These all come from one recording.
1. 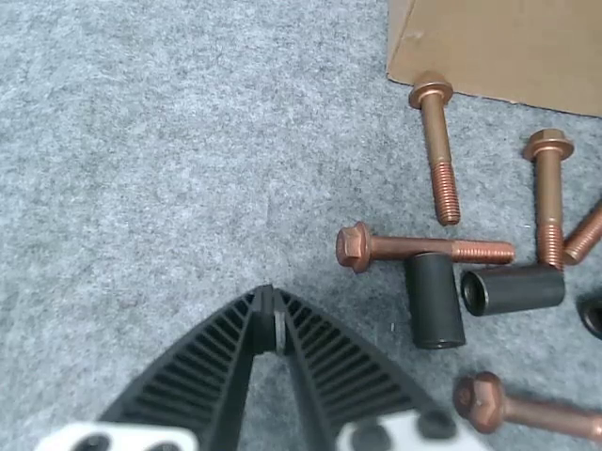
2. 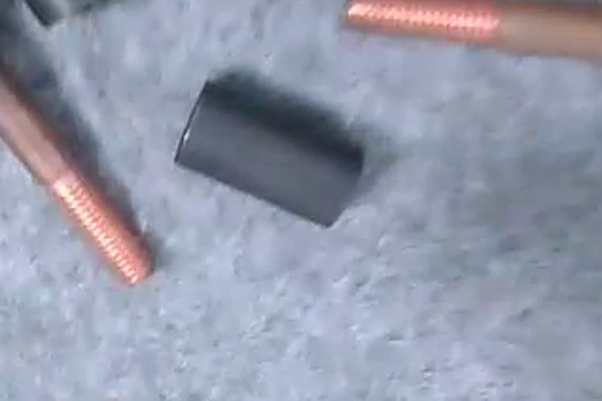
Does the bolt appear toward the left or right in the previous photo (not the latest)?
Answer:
Right
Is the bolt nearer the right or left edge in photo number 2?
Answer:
Left
